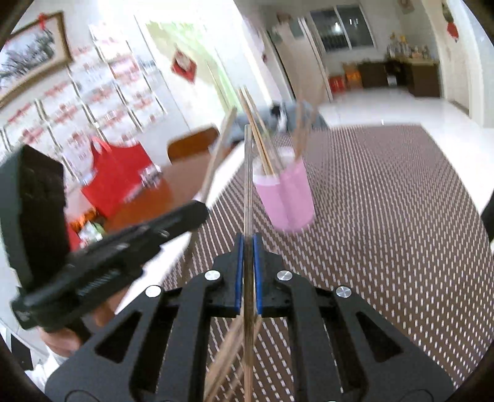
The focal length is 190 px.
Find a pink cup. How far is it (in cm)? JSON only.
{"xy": [285, 196], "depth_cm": 28.8}
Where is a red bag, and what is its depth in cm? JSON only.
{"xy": [117, 168], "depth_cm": 78.6}
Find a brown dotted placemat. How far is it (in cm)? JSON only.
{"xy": [397, 231], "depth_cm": 22.2}
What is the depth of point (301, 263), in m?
0.263
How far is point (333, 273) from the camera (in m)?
0.226
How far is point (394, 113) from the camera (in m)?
2.014
